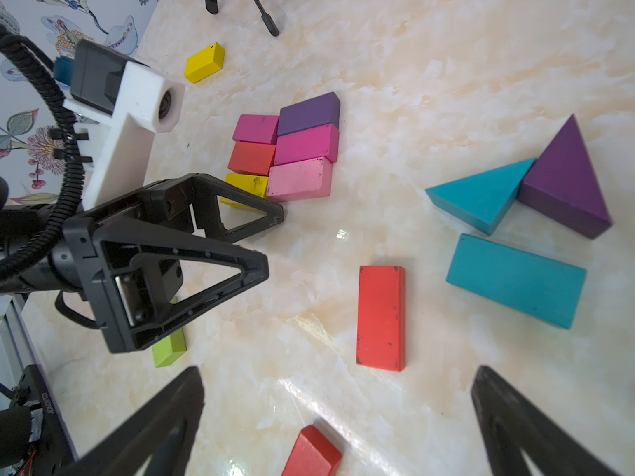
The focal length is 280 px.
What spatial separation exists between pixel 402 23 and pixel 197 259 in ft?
0.82

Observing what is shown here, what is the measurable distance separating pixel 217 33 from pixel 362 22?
0.25 meters

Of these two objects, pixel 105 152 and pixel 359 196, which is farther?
pixel 359 196

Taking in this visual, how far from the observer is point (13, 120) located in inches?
20.83

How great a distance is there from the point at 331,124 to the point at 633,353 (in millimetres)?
231

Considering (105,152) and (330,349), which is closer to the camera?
(105,152)

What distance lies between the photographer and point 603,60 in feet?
0.50

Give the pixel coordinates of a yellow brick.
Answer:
[247,186]

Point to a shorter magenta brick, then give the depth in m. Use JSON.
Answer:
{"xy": [256, 128], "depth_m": 0.289}

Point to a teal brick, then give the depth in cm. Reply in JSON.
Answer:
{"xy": [515, 281], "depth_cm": 14.4}

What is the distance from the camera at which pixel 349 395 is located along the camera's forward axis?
0.20m

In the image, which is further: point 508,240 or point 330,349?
point 330,349

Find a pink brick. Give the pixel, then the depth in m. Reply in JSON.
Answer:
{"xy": [301, 178], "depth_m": 0.241}

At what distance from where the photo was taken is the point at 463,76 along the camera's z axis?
19.7cm

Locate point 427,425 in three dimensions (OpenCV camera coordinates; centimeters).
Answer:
(6.7, 10.6, 16.6)

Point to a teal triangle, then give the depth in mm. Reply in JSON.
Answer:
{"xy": [478, 196], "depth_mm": 148}

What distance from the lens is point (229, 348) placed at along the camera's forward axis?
26.4cm

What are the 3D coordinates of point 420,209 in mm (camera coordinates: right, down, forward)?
(75, -20, 195)

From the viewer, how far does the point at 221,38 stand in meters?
0.40

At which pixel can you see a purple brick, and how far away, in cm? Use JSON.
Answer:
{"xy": [309, 114], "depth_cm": 25.2}

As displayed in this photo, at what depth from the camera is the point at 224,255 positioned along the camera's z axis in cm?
14.7

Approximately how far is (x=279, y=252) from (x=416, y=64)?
0.19m

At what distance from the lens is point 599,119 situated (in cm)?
14.8
